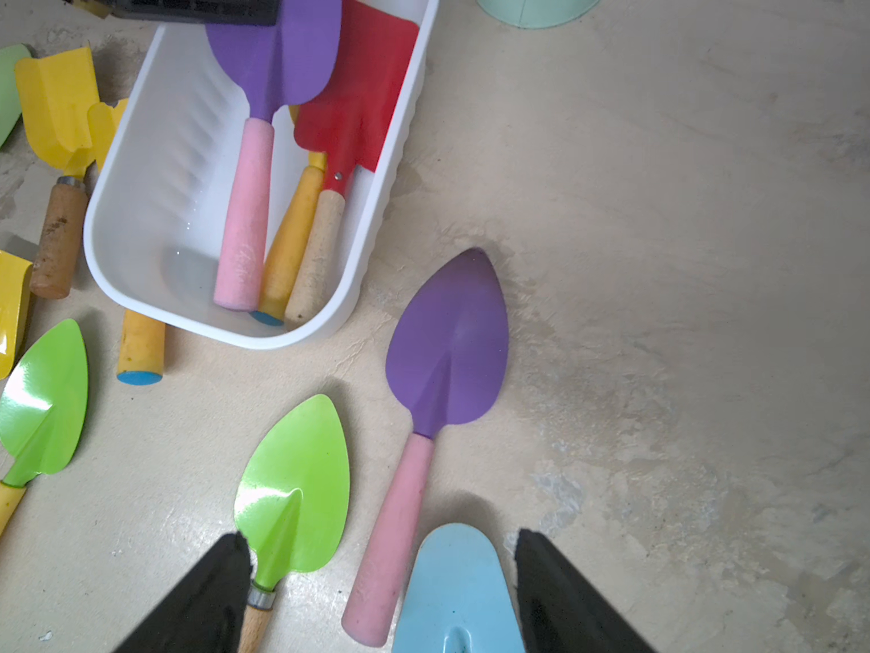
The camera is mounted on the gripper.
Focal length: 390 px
Is the green shovel near (x=296, y=481) to your left, gripper-wise? (yes/no) -> yes
How far must the end effector move forward until its tips are level with the yellow shovel near (x=56, y=81)? Round it. Reply in plain English. -> For the fingertips to be even with the yellow shovel near (x=56, y=81), the arm must advance 30 cm.
alignment move for the yellow shovel near (x=56, y=81)? Round it. Reply in plain English. -> Lining up the fingers on the yellow shovel near (x=56, y=81) means moving them 26 cm left and 12 cm up.
left or right to line up w/ the purple shovel near (x=448, y=346)? Reply in plain English. -> The purple shovel near (x=448, y=346) is positioned to the gripper's right.
Question for the scene: gripper goes 7 cm ahead in its facing direction — is the green shovel near (x=296, y=481) still beyond it? (yes/no) -> yes
